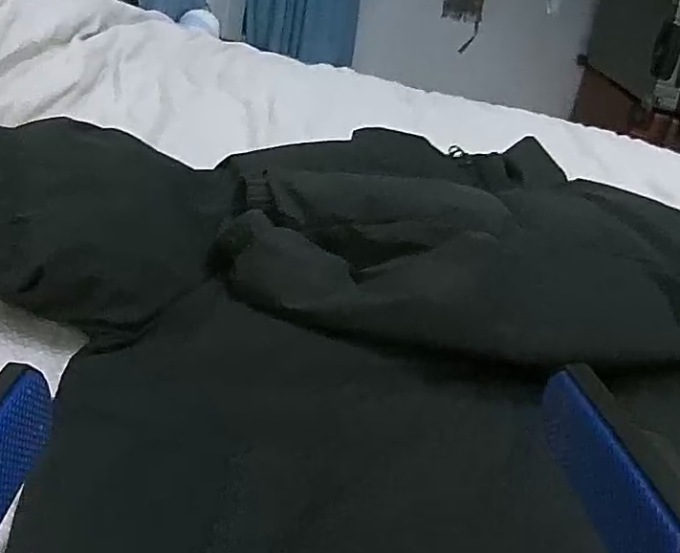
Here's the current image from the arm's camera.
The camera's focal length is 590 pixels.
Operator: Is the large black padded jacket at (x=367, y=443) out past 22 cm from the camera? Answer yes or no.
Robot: yes
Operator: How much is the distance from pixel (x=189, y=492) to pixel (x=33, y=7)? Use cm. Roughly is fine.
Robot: 67 cm
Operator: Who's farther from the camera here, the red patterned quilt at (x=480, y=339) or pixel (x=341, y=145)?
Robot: not in the image
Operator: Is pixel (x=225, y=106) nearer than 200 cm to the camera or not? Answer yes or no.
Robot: yes
